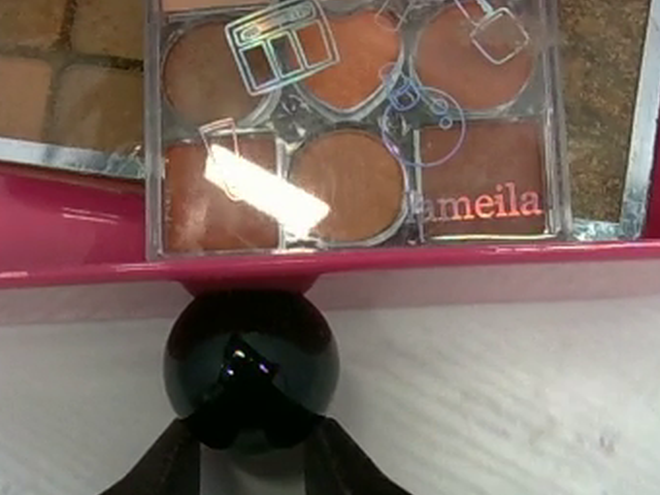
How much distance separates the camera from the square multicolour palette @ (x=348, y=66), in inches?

Approx. 5.5 in

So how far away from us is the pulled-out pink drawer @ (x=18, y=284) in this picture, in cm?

Approx. 12.3 cm

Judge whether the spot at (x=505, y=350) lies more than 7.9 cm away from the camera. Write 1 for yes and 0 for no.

1

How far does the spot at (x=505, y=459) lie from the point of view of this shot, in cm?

Approx. 15.0 cm

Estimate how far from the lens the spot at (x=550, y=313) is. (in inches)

Approx. 6.2 in

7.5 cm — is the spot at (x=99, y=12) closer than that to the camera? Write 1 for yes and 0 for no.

0

